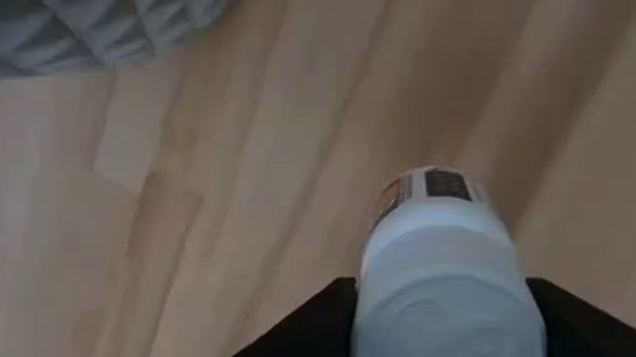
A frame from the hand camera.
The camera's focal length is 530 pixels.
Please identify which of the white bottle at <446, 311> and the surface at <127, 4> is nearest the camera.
The white bottle at <446, 311>, it seems.
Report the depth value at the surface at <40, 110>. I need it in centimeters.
It's 24.5 cm away.
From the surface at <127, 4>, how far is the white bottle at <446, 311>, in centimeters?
About 11.4 cm, straight-line.
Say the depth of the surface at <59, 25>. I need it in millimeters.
Close to 133 mm.
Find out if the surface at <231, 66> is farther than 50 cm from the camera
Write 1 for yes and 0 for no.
0
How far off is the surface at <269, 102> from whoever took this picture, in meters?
Roughly 0.224 m from the viewpoint.
